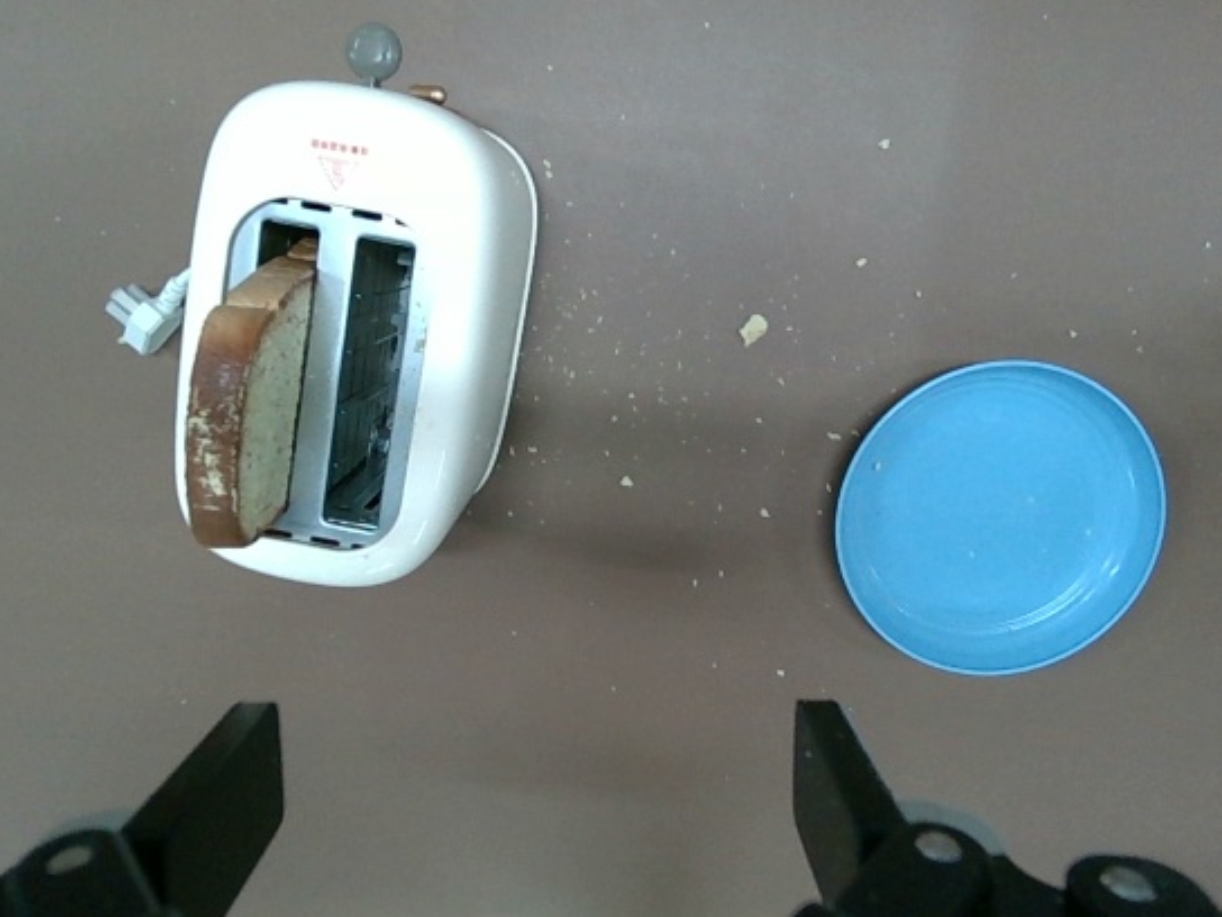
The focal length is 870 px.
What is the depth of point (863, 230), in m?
0.514
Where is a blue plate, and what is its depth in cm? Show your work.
Pixel: (1005, 497)
Edge pixels: (839, 518), (1164, 518)
Apparent span = 1164 − 839 = 325 px
Real span ≈ 19.5 cm
Depth = focal length × real span / apparent span = 870 × 19.5 / 325 = 52.2 cm
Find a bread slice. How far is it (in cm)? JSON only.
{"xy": [245, 378], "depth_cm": 30.7}
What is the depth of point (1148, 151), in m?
0.501
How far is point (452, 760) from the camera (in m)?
0.584
